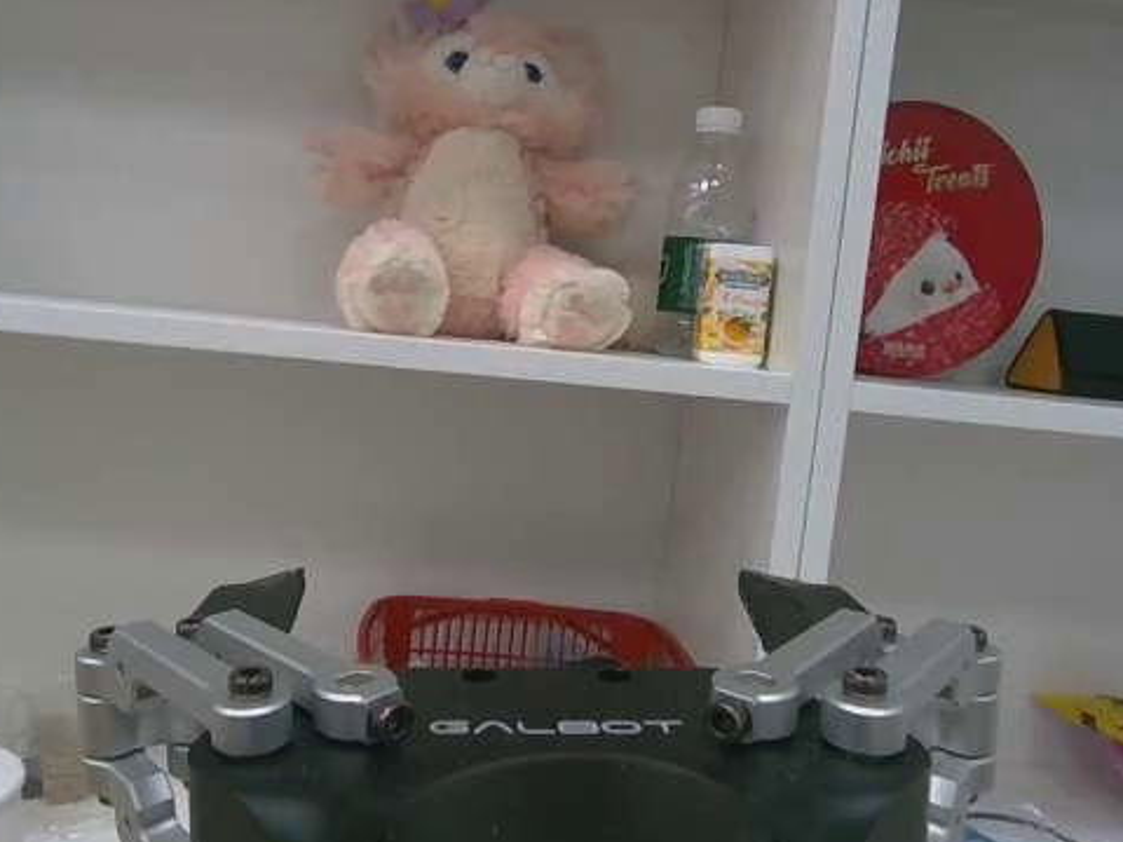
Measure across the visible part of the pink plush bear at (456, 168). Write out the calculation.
True size ~ 22.0 cm
Edge pixels: (322, 168), (622, 168)
Size in the image = 622 - 322 = 300 px
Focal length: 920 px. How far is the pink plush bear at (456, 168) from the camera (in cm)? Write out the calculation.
Depth = focal length * true size / size in the image = 920 * 22.0 / 300 = 67.5 cm
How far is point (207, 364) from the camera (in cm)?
77.3
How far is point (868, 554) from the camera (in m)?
0.820
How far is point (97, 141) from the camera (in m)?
0.755
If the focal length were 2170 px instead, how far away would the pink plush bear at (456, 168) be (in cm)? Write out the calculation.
Depth = focal length * true size / size in the image = 2170 * 22.0 / 300 = 159.1 cm
